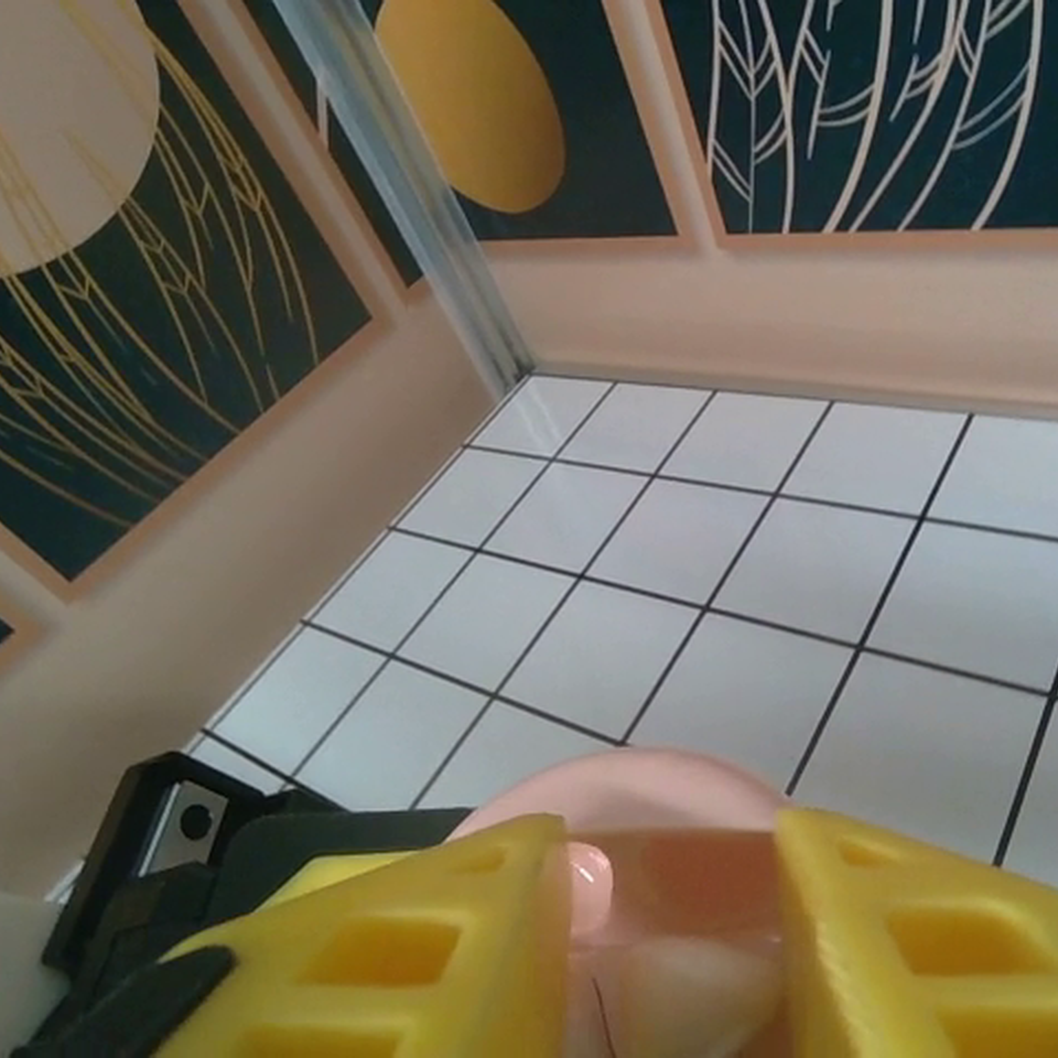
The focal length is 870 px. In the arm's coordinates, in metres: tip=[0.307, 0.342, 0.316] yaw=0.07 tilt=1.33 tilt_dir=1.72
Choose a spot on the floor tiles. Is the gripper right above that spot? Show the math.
Floor tiles: at (920, 596)
Where the gripper would land: (673, 859)
Error right in the image ≈ 0.054 m
Error up in the image ≈ 0.298 m
Image right, in the arm's axes = (cos(yaw), sin(yaw)) = (cos(0.07), sin(0.07)) = (0.998, 0.070)
Image up, in the arm's axes = (-sin(yaw), cos(yaw)) = (-0.070, 0.998)
Move = error right × image right + error up × image up = 0.054 × (0.998, 0.070) + 0.298 × (-0.070, 0.998) = (0.033, 0.301) m
Goal = tip + move = (0.307, 0.342) + (0.033, 0.301) = (0.340, 0.643) m
Distance to move = √(0.033² + 0.301²) = 0.303 m
Lined up (within 0.02 m)? 0.303 ≥ 0.02, so no
